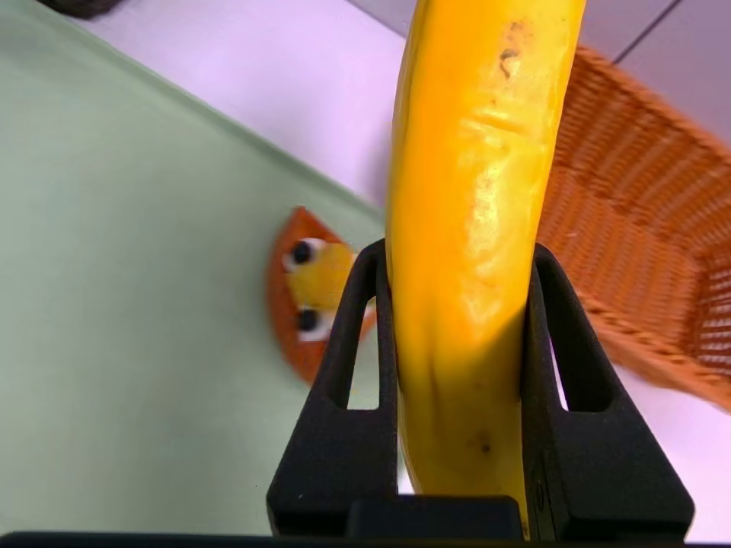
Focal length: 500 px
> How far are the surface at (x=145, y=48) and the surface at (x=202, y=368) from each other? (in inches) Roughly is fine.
9 in.
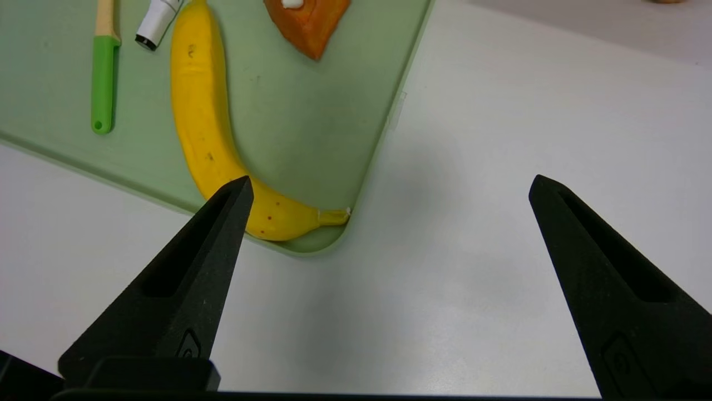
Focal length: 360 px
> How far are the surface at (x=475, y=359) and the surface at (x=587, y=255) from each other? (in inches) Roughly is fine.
7 in.
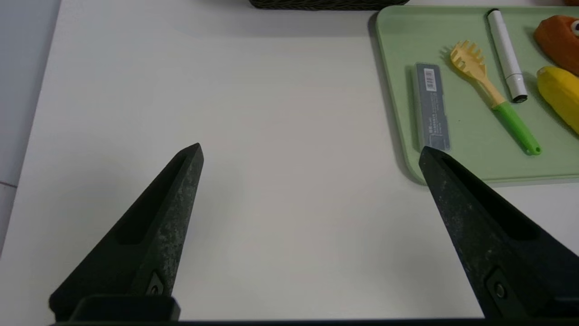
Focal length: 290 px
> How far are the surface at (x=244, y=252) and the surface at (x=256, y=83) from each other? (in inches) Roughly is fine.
8 in.
